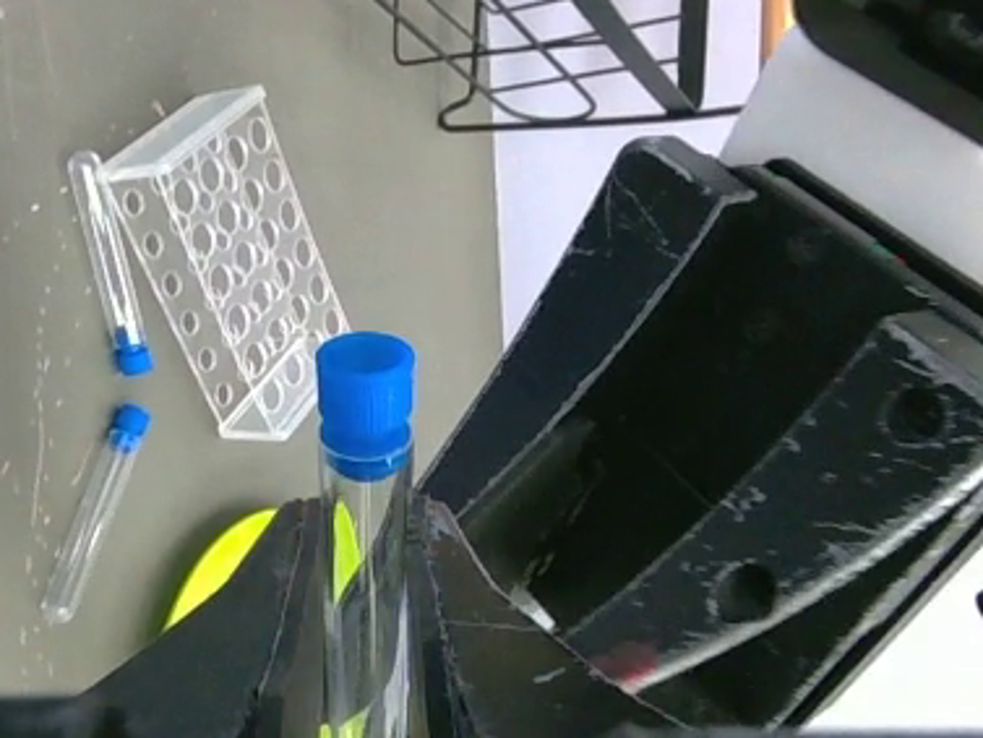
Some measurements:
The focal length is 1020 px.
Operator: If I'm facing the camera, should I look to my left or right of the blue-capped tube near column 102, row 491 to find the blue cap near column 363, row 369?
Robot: left
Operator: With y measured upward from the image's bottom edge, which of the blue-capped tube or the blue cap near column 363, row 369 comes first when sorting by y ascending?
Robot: the blue-capped tube
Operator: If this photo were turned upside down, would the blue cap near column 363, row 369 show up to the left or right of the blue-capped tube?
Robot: left
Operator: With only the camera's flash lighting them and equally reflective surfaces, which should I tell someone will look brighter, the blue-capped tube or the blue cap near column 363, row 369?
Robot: the blue cap
